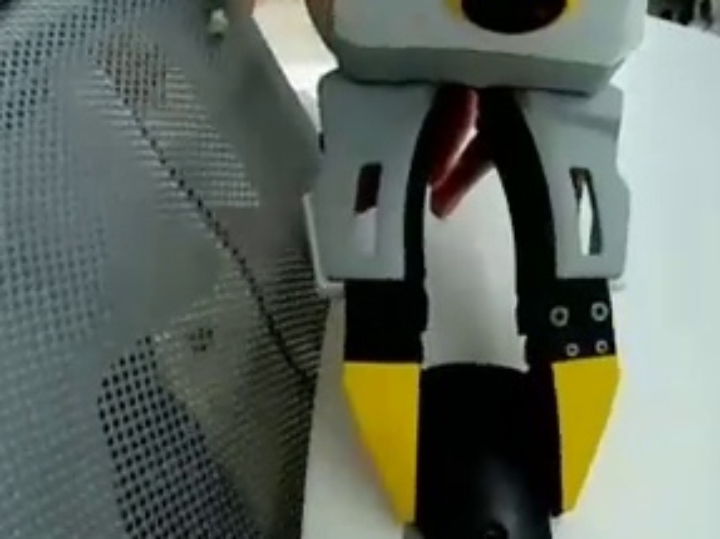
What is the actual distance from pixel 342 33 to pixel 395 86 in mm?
27

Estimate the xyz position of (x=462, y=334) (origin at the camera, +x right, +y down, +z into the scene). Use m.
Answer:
(0.038, 0.024, 0.195)

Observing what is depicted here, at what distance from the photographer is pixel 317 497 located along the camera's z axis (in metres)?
0.148

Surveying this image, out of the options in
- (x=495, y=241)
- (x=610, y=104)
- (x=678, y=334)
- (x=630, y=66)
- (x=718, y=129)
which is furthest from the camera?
(x=630, y=66)

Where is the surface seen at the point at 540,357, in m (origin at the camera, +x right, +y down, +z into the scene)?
(0.052, 0.025, 0.145)

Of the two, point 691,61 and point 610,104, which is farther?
point 691,61

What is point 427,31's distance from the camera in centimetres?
11.0

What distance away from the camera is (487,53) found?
11.3 centimetres

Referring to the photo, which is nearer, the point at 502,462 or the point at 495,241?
the point at 502,462

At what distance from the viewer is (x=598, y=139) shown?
5.31 inches

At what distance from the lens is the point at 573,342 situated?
0.464 feet

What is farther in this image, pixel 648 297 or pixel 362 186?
pixel 648 297

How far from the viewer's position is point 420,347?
13.7 cm

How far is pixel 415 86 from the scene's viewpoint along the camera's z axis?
0.448ft

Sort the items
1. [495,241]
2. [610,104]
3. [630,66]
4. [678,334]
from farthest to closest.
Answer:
[630,66], [495,241], [678,334], [610,104]

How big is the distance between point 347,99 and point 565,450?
0.118m

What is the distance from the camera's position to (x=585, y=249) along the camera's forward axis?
138 mm

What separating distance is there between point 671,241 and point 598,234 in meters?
0.131

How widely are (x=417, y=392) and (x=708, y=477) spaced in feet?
0.359

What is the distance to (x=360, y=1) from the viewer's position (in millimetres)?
107

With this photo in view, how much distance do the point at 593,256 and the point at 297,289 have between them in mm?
122

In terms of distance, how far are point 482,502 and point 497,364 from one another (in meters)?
0.062

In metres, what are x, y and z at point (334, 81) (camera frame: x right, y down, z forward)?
(-0.009, -0.051, 0.138)
